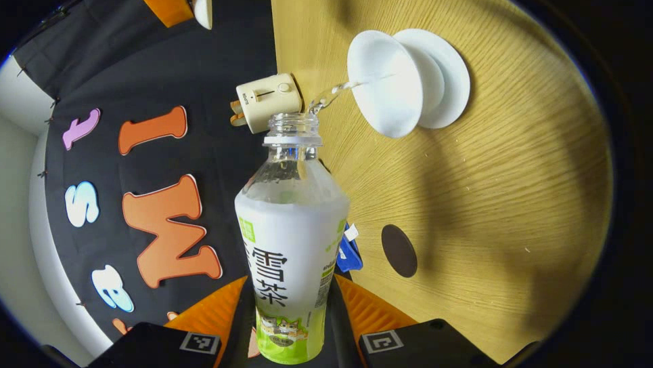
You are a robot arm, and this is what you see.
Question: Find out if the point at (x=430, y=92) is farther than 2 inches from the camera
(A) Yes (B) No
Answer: (A) Yes

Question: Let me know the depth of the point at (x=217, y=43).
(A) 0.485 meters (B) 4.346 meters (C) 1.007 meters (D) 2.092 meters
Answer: (A) 0.485 meters

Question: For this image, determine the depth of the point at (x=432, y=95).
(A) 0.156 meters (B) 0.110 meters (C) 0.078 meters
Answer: (B) 0.110 meters

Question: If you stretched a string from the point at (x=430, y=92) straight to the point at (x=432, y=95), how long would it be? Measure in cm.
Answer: 0.4 centimeters

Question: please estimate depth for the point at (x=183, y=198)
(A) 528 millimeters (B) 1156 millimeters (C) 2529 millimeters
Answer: (A) 528 millimeters

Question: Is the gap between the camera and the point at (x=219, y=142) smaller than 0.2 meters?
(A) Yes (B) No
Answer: (B) No

